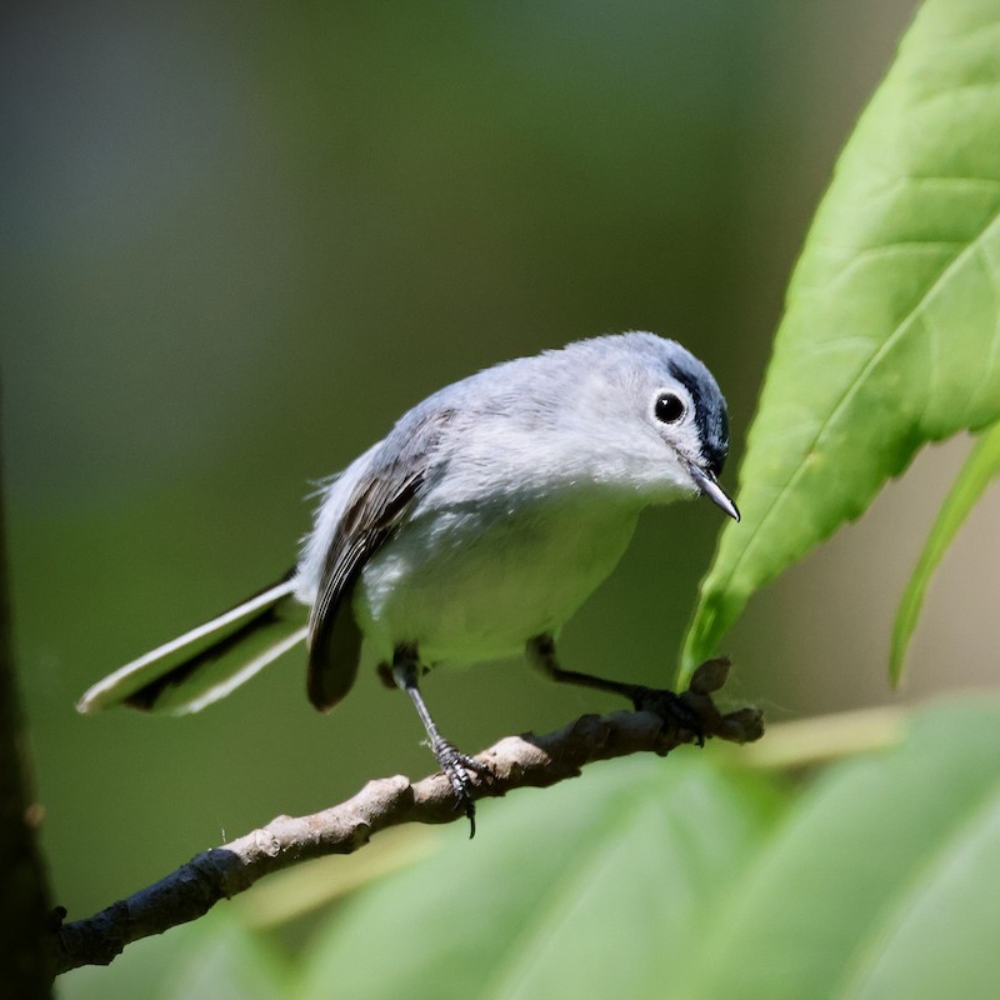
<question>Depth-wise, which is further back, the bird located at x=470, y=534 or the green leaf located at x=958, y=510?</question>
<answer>The bird is further away.</answer>
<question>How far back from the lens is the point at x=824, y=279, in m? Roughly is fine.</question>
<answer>It's roughly 0.20 metres from the lens.</answer>
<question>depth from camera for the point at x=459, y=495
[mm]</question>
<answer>Estimated at 302 millimetres.</answer>
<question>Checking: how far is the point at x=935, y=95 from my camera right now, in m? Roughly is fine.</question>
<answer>About 0.20 metres from the camera.</answer>
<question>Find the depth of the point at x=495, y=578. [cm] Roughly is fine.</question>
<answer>29 centimetres.</answer>
